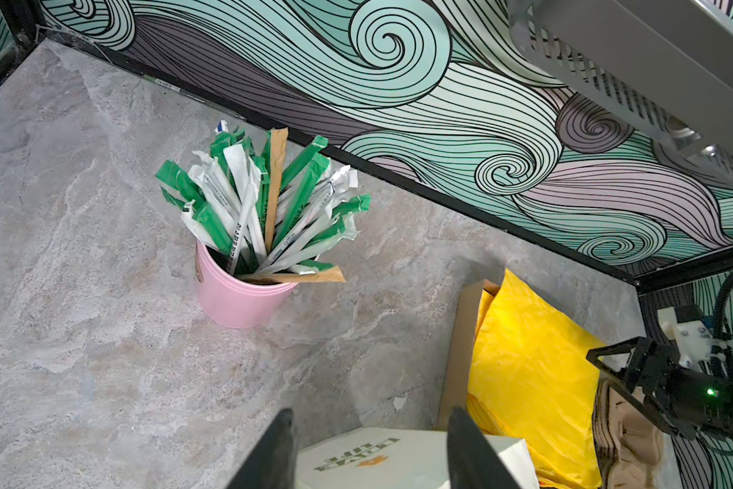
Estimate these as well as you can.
* **hand lateral shift for the pink cup:** 125mm to the left
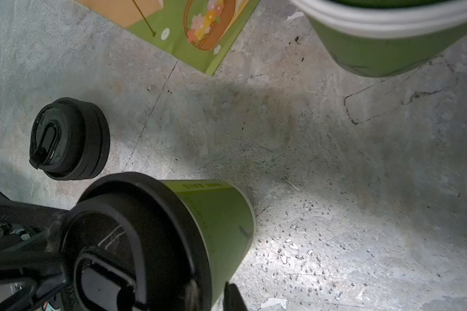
* **hand lateral shift for the black lid located at (117, 282):** 36mm to the left
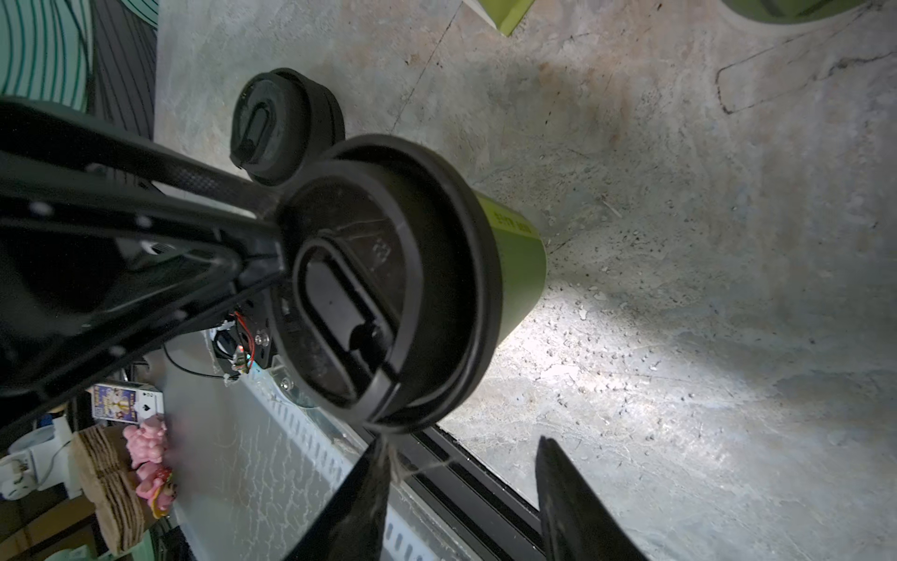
* **hand lateral shift for the black lid located at (387, 305):** 19mm to the left
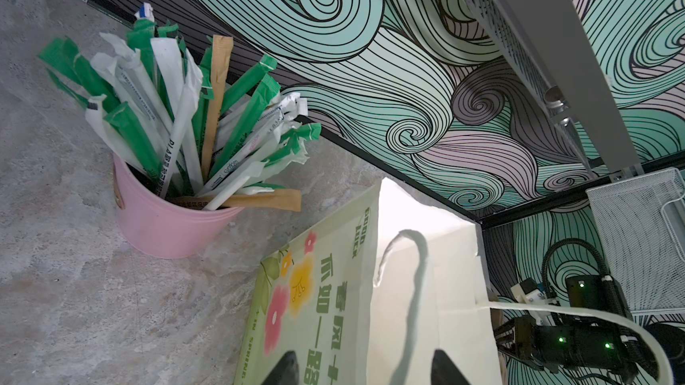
* **hand lateral shift for the bag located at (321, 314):** 33mm to the left
